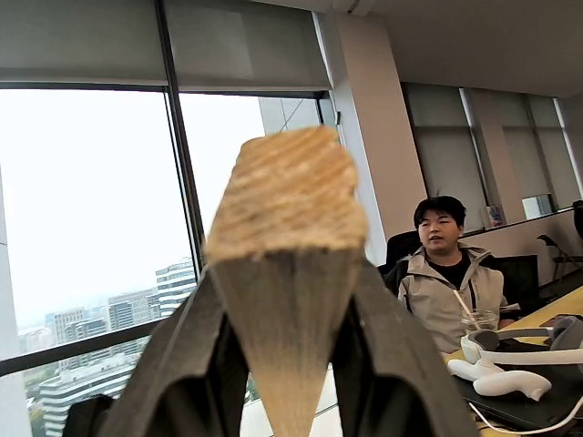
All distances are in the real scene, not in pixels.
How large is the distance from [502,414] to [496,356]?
0.132m

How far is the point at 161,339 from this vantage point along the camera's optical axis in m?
0.062

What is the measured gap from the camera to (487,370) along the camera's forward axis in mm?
604

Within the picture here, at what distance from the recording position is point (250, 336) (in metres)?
0.065

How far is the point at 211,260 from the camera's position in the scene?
2.19 inches

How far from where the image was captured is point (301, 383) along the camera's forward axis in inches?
3.04

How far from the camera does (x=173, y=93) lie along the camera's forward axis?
1.586 metres

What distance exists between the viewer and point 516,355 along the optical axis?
590 mm

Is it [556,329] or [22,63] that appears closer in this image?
[556,329]

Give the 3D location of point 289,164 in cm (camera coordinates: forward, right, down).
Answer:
(6.7, -0.1, -1.7)

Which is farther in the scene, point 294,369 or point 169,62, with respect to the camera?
point 169,62

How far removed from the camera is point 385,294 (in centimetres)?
7.0

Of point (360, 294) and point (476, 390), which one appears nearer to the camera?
point (360, 294)

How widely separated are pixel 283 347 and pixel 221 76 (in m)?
1.960

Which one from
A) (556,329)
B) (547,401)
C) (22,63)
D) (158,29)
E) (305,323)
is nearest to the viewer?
(305,323)

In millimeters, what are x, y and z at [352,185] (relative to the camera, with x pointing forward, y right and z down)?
(64, 14, -12)

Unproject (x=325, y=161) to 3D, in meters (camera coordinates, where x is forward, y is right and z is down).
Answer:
(0.067, 0.008, -0.018)

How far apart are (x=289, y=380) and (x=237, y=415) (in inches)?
0.67

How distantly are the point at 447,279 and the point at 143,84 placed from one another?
1815 mm

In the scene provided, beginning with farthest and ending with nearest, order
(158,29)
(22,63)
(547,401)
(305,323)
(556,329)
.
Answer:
(158,29)
(22,63)
(556,329)
(547,401)
(305,323)

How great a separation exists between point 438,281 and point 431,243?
158 mm

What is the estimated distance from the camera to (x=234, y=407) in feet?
0.233

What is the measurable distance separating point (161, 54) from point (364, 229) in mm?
1992
